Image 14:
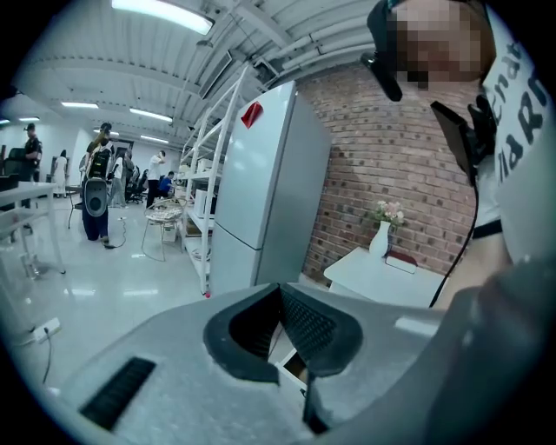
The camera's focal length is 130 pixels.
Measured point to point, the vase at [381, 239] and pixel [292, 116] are 803 mm apart.
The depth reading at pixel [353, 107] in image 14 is 797 mm.
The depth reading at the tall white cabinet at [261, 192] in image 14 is 566 mm.
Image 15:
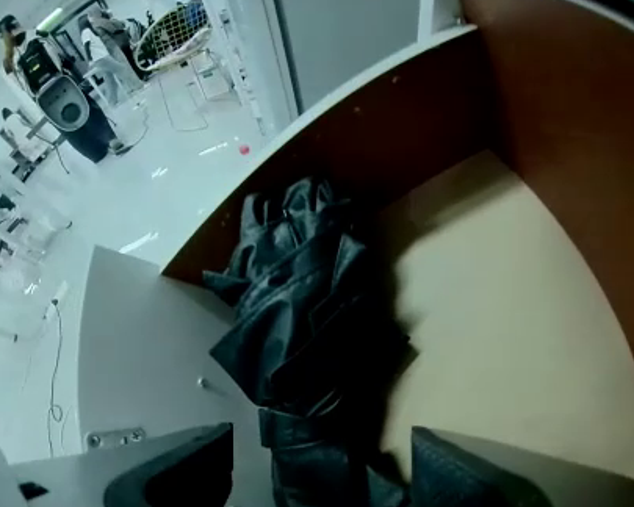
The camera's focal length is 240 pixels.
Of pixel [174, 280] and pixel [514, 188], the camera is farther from pixel [174, 280].
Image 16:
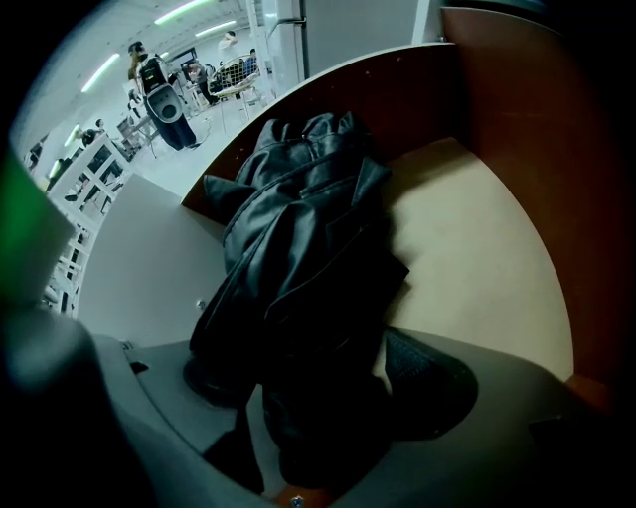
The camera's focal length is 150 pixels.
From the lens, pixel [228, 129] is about 1336 mm away.
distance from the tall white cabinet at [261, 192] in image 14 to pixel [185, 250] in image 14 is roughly 1658 mm
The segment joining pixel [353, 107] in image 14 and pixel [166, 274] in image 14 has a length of 2315 mm.
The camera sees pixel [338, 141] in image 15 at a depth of 141 mm.
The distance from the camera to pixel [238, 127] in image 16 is 1325 mm.
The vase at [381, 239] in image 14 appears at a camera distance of 617 mm.
